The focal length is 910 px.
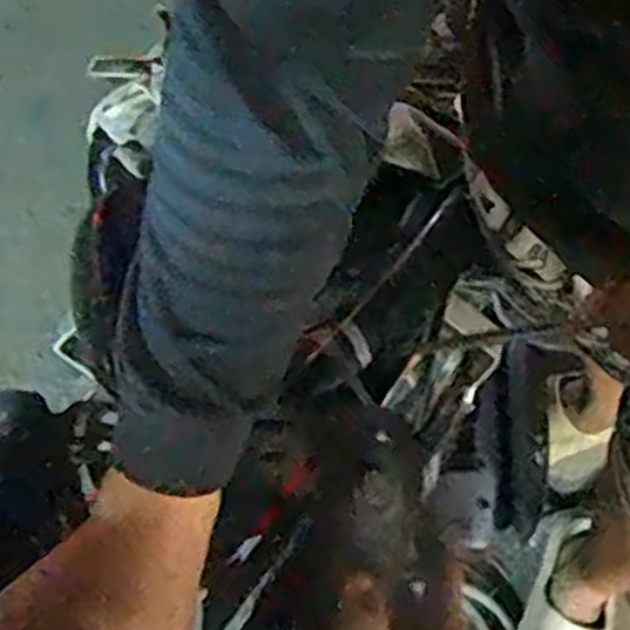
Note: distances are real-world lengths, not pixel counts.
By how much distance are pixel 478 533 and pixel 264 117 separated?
2.226 feet

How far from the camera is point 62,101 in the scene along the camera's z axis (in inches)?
71.09

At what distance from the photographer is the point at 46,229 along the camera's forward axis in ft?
5.400

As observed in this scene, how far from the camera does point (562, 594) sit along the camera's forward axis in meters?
1.218

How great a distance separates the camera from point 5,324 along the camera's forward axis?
5.304ft

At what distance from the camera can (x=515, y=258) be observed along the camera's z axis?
0.623 m

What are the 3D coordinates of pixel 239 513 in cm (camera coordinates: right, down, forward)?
(-4.1, 11.1, 53.4)

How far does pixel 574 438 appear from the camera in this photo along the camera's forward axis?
1.323 m

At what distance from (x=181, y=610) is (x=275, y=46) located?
0.265m

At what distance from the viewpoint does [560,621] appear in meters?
1.240

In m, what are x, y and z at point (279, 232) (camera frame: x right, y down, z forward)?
(-0.015, -0.036, 0.400)

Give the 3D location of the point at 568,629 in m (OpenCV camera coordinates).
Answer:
(0.338, 0.415, 1.231)

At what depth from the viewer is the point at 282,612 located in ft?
1.695

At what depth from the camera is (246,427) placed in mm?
544
